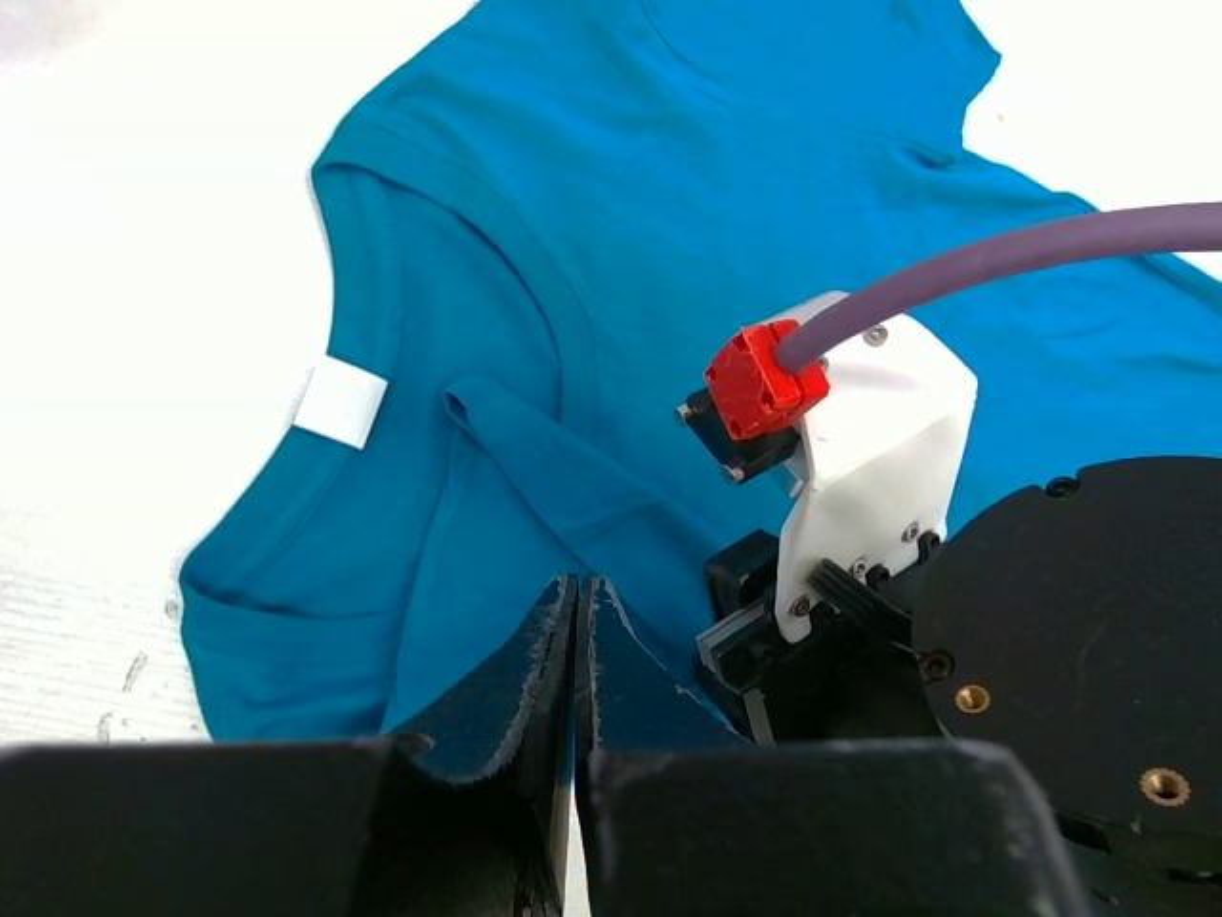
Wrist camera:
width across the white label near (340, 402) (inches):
1
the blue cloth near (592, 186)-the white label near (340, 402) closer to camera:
white label
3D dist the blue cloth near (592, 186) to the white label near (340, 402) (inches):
5
